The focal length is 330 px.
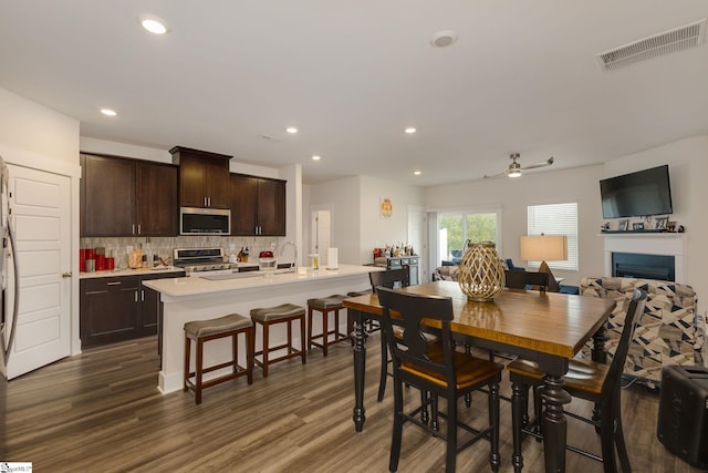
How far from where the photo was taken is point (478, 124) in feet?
12.6

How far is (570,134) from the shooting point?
4.20 meters

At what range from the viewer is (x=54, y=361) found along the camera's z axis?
3.53 metres

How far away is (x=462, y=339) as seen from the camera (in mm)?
1704

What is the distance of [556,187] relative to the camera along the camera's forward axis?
6613mm

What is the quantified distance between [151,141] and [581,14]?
15.9ft

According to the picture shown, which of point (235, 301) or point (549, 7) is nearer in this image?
point (549, 7)

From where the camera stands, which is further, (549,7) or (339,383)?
(339,383)

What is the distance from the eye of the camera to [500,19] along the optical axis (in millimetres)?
1988

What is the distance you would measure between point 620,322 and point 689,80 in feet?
6.95

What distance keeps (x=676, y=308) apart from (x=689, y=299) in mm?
109

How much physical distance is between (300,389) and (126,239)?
364cm

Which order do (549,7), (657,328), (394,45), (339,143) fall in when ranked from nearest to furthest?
1. (549,7)
2. (394,45)
3. (657,328)
4. (339,143)

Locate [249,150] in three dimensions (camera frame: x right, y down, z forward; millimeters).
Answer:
(-1577, -1302, 5000)

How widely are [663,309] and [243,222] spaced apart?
5.48 m

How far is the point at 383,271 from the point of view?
109 inches

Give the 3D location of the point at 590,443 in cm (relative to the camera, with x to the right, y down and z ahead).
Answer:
(154, 135, 216)

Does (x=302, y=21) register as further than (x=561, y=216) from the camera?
No

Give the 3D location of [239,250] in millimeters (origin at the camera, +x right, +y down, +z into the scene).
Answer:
(-2098, 264, 6074)

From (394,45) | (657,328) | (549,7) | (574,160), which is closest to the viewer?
(549,7)

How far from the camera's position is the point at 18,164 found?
3102 mm

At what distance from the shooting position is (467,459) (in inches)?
79.9

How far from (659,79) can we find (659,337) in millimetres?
2120
